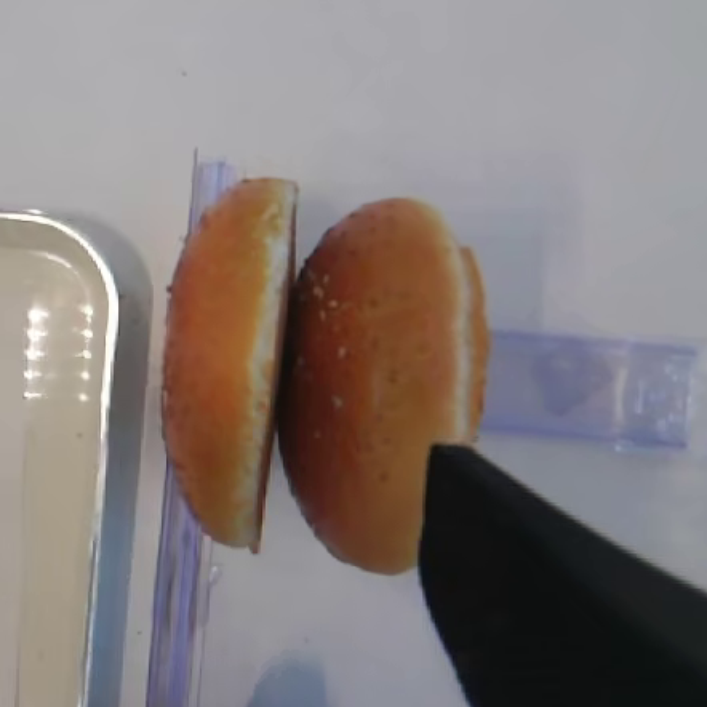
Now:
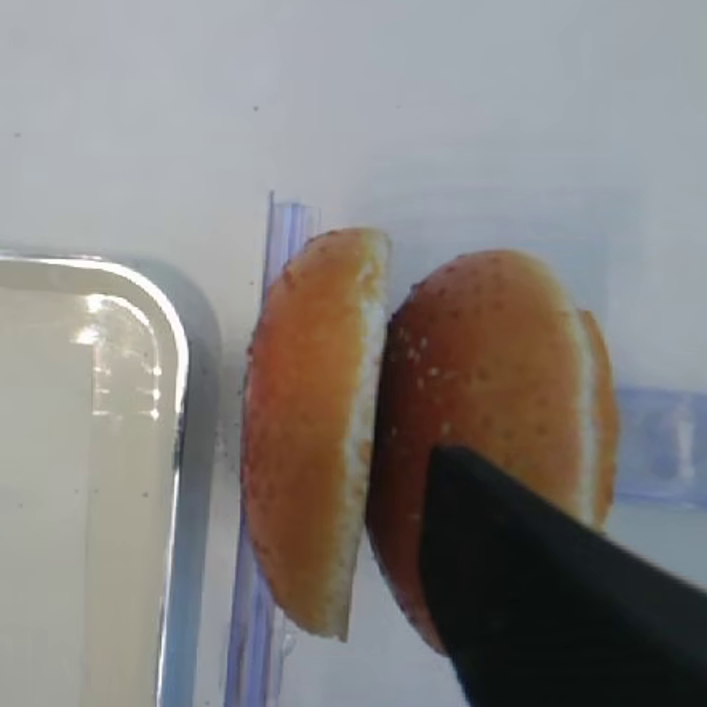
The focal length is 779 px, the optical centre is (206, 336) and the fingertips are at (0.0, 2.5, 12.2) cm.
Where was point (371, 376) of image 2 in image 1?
[274, 303]
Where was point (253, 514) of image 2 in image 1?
[170, 434]
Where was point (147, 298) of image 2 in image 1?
[81, 250]
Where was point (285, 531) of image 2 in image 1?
[198, 447]
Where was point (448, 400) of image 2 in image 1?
[344, 327]
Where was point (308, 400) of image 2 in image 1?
[217, 326]
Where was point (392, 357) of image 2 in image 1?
[301, 296]
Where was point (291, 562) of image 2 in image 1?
[204, 475]
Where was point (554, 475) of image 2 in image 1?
[432, 387]
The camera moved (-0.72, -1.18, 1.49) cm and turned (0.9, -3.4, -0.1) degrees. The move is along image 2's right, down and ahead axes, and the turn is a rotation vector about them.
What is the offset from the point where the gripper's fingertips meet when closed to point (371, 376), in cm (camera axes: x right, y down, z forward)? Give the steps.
Match in image 1: (274, 303)
Lens distortion: small
Without the rotation = (274, 303) rotated by (-0.9, 3.4, 0.1) degrees = (321, 315)
Disparity in y = 315 - 376 = -61 px
Pixels from centre = 315 - 336 = -21 px
Depth = (focal length · move down - pixels from centre · move ahead) / disparity = (779 · (-1.18) - (-21) · 1.49) / (-61) = (-919.22 - (-31.29)) / (-61) = -887.93 / (-61) = 14.6 cm
Right of the camera = (x - centre x) · depth / focal length = (371 - 206) · 14.6 / 779 = 3.1 cm
Down from the camera = (y - centre y) · depth / focal length = (376 - 336) · 14.6 / 779 = 0.7 cm
Offset = (right, down, depth) - fingertips = (3.1, 0.7, 14.6) - (0.0, 2.5, 12.2) = (3.1, -1.8, 2.4) cm
If I closed now, would that point be between the fingertips? no
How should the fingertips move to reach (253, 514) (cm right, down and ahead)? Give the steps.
Match in image 1: (170, 434)
Lens distortion: small
Without the rotation = (170, 434) rotated by (-0.9, 3.4, 0.1) degrees = (216, 446)
Disparity in y = 446 - 514 = -68 px
Pixels from centre = 446 - 336 = 110 px
Depth = (focal length · move down - pixels from centre · move ahead) / disparity = (779 · (-1.18) - 110 · 1.49) / (-68) = (-919.22 - 163.9) / (-68) = -1083.12 / (-68) = 15.9 cm
Right of the camera = (x - centre x) · depth / focal length = (253 - 206) · 15.9 / 779 = 1.0 cm
Down from the camera = (y - centre y) · depth / focal length = (514 - 336) · 15.9 / 779 = 3.6 cm
Offset = (right, down, depth) - fingertips = (1.0, 3.6, 15.9) - (0.0, 2.5, 12.2) = (1.0, 1.1, 3.7) cm
If I closed now, would that point be between the fingertips? no
